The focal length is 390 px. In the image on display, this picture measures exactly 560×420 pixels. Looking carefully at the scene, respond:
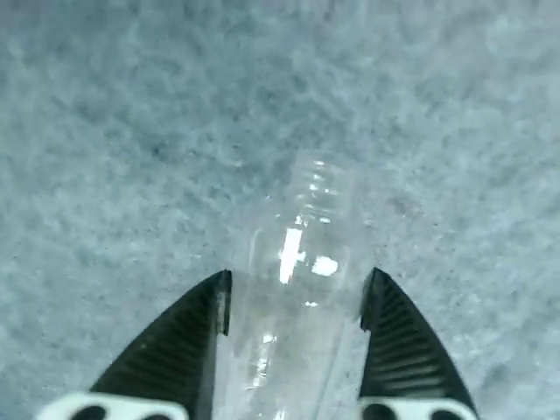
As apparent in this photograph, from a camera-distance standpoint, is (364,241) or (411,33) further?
(364,241)

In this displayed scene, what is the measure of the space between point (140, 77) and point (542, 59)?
11.4 cm

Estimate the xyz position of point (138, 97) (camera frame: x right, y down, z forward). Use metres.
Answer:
(-0.046, -0.034, 0.120)

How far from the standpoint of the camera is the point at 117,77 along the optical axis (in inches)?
4.63

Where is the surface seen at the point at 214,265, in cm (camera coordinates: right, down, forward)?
(-2.7, 2.0, 14.4)

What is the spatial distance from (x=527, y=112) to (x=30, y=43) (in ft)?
0.480

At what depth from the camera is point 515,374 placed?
0.521ft

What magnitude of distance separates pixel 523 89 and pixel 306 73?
0.204 ft

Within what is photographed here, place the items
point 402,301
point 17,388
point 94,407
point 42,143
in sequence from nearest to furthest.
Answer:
point 94,407
point 402,301
point 42,143
point 17,388

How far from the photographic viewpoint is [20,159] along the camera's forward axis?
131 mm

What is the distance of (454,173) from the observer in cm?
12.4

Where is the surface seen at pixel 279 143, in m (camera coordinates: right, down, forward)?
(-0.003, -0.021, 0.123)

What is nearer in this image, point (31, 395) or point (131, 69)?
point (131, 69)

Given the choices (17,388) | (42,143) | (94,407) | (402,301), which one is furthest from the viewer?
(17,388)

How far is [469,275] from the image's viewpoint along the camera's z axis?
140mm

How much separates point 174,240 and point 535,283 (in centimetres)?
12.9

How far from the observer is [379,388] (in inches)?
3.17

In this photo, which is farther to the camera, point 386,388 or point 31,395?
point 31,395

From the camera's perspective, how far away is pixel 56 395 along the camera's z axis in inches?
7.10

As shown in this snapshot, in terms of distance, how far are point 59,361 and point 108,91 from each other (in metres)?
0.123

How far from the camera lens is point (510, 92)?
0.113 meters

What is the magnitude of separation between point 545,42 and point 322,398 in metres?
0.146

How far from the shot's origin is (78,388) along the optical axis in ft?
0.584
